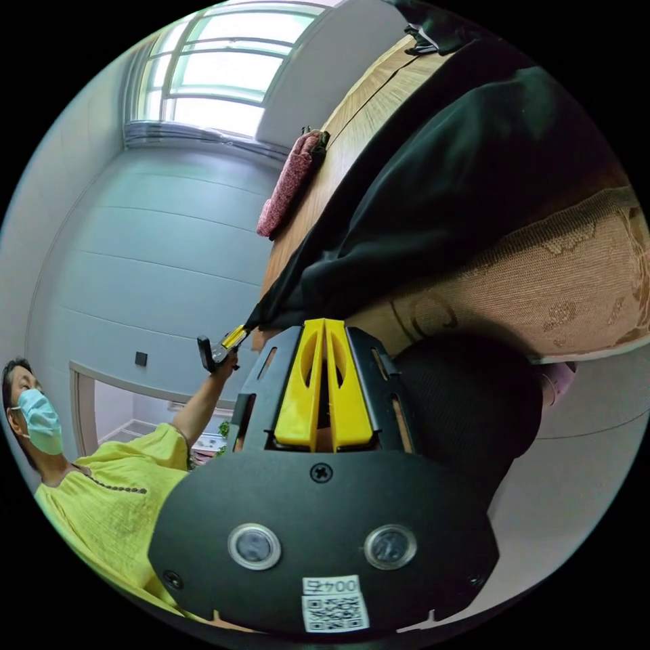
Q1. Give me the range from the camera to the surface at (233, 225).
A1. The depth is 70.7 inches.

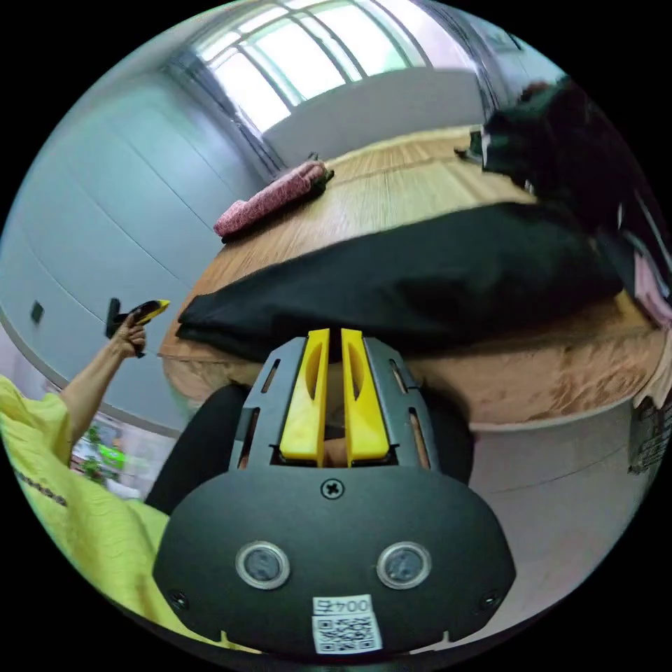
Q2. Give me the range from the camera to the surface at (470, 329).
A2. The depth is 8.0 inches.

